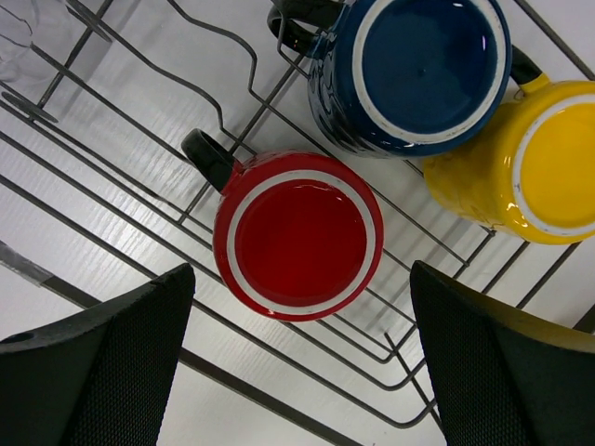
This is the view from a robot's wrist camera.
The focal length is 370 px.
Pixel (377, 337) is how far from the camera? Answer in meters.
0.306 meters
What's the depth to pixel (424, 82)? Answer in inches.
6.3 inches
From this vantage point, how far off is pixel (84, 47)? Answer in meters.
0.233 meters
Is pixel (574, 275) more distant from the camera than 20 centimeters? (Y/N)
Y
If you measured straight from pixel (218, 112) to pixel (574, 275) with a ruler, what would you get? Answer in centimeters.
32.6 centimeters
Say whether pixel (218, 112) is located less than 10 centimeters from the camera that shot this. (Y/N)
N
